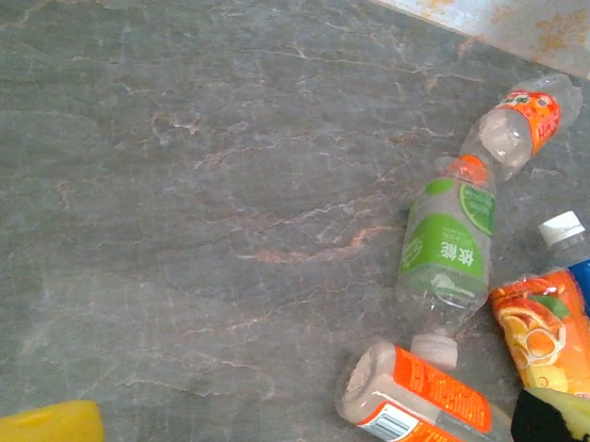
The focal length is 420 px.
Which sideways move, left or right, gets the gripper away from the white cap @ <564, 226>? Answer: left
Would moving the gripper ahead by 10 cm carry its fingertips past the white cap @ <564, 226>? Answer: no
